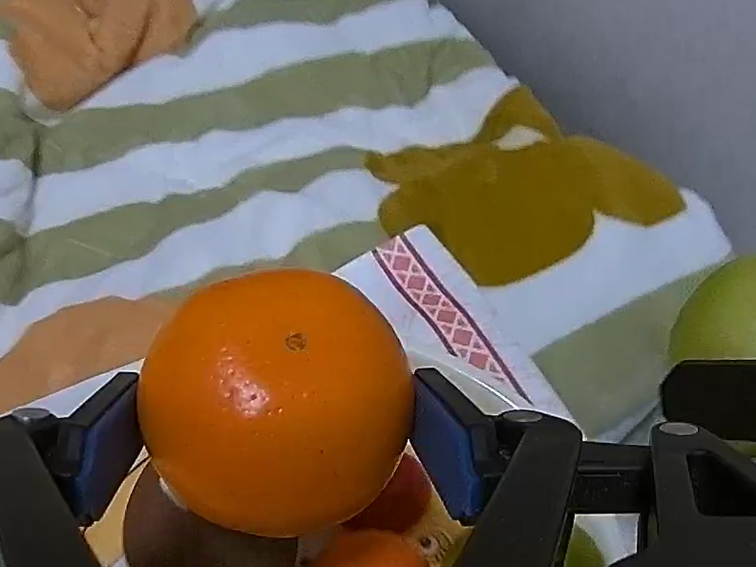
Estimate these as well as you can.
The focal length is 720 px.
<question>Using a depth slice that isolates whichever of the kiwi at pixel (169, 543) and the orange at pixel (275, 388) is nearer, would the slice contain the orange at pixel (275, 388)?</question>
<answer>Yes</answer>
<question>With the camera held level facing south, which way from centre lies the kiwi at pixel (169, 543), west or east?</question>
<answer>East</answer>
